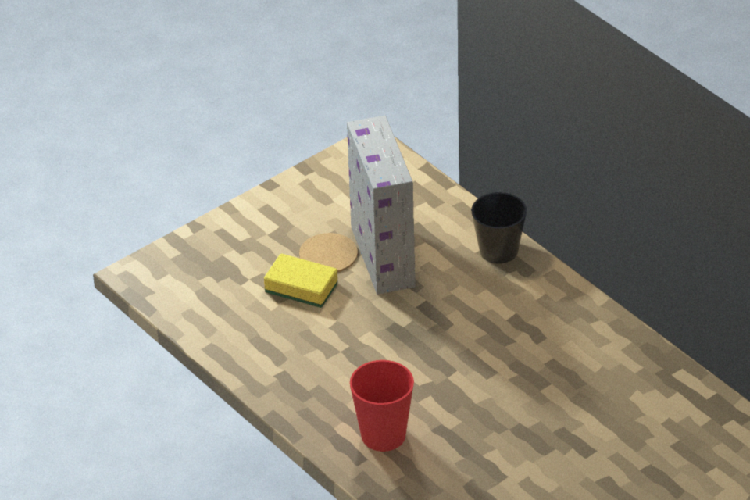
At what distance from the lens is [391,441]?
4061mm

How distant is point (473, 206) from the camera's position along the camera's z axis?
433.3 centimetres

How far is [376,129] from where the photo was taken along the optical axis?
4278 millimetres

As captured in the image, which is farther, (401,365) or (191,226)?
(191,226)

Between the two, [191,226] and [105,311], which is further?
[105,311]

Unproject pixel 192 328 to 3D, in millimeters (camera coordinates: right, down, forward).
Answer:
(-262, 113, 4269)

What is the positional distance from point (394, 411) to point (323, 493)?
3.224ft

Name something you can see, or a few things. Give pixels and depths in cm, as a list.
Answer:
- coaster (330, 251): 438.1 cm
- box (381, 204): 420.2 cm

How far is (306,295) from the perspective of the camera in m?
4.290

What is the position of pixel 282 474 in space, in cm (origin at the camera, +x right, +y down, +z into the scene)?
(-15.6, 37.8, 500.7)

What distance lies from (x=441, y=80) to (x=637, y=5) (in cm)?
45.7

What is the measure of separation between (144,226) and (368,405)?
1.565 m

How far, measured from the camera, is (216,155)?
5640 mm

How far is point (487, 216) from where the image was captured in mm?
4371

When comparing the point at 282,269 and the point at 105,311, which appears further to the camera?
the point at 105,311

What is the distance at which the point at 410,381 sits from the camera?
4040 millimetres

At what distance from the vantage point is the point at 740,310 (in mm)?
4375

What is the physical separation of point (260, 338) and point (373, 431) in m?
0.288
